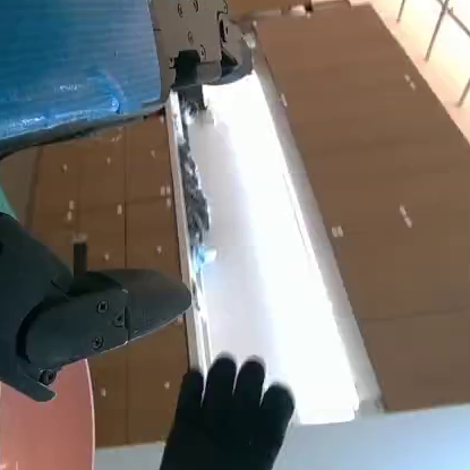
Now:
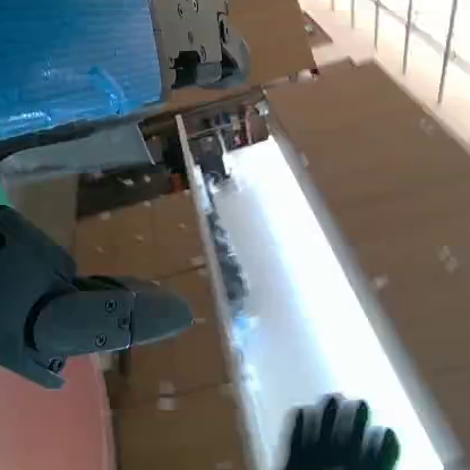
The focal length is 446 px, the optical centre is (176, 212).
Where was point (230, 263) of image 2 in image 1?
[196, 196]
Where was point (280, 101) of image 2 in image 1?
[268, 36]
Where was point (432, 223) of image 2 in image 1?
[396, 180]
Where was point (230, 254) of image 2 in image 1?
[197, 187]
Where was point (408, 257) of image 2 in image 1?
[368, 210]
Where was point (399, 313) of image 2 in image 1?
[350, 262]
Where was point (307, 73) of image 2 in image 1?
[301, 8]
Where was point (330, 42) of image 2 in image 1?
out of view
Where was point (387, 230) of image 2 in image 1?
[353, 182]
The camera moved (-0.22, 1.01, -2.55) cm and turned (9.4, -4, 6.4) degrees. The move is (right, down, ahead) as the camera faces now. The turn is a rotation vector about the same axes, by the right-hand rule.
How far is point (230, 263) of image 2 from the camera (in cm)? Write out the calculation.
Same point in image 1: (196, 196)
Lens distortion: small
Without the rotation = (196, 196) rotated by (-9.4, 4, -6.4) degrees = (230, 266)
Parallax in y = 266 - 263 = 3 px, too small to triangulate
Depth by eye ≈ 262.8 cm
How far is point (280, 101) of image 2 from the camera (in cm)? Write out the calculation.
Same point in image 1: (268, 36)
Lens distortion: small
Without the rotation = (268, 36) rotated by (-9.4, 4, -6.4) degrees = (280, 104)
Parallax in y = 104 - 101 = 3 px, too small to triangulate
Depth by eye ≈ 332.5 cm
